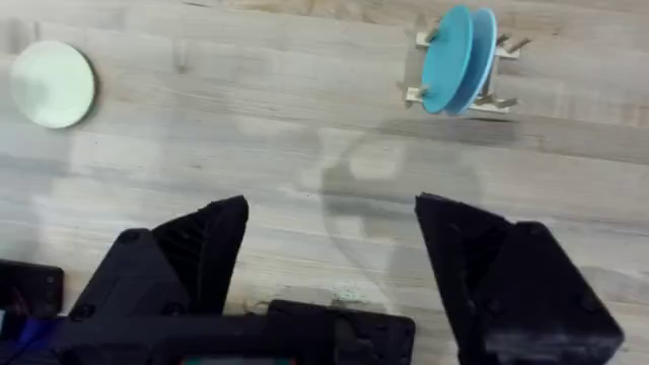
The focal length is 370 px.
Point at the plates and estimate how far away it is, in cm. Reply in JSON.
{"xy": [457, 59], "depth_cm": 37.7}
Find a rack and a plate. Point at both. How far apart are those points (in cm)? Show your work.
Rack: pixel (498, 101), depth ≈ 46.2 cm
Plate: pixel (53, 83), depth ≈ 49.9 cm
Offset across the image ≈ 58.4 cm
Depth offset = 49.9 − 46.2 = 3.7 cm
Straight-line distance = √(offset across the image² + depth offset²) = √(58.4² + 3.7²) = 58.5 cm
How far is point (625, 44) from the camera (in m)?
0.460
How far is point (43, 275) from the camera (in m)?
0.515
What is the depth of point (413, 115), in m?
0.481
